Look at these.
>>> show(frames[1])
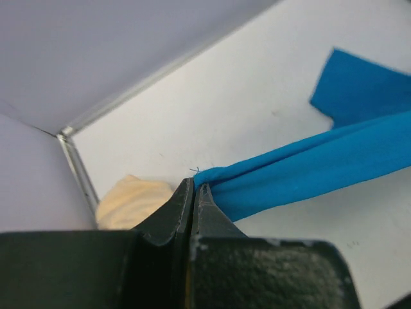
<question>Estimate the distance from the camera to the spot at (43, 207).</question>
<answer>It's roughly 532 mm from the lens.</answer>
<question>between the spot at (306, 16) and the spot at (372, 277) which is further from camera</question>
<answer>The spot at (306, 16) sits farther back.</answer>
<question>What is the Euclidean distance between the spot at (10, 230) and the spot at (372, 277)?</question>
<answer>That's roughly 674 mm.</answer>
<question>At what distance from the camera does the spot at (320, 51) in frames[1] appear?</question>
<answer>Somewhere near 621 mm.</answer>
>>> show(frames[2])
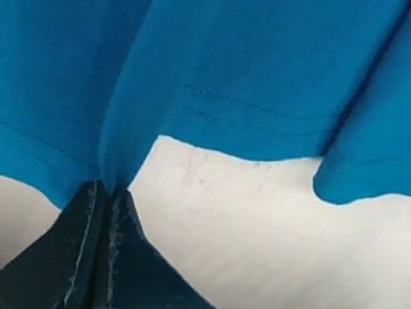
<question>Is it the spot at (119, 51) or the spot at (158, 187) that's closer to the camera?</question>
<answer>The spot at (119, 51) is nearer.</answer>
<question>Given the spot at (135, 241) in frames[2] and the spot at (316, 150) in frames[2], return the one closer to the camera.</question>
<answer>The spot at (135, 241) in frames[2] is nearer the lens.</answer>
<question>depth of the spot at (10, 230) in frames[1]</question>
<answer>Depth: 430 mm.</answer>
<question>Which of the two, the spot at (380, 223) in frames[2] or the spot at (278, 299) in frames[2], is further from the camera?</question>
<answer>The spot at (278, 299) in frames[2] is the more distant one.</answer>
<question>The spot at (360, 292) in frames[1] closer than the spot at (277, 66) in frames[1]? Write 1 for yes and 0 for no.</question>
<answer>1</answer>
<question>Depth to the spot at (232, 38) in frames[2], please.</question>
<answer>Depth: 161 mm.</answer>
